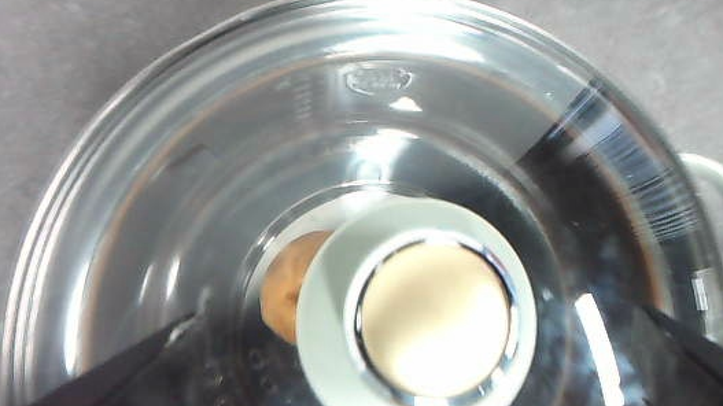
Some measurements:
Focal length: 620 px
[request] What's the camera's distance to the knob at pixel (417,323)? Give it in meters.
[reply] about 0.158 m
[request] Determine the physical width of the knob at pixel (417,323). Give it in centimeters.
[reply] about 3.9 cm
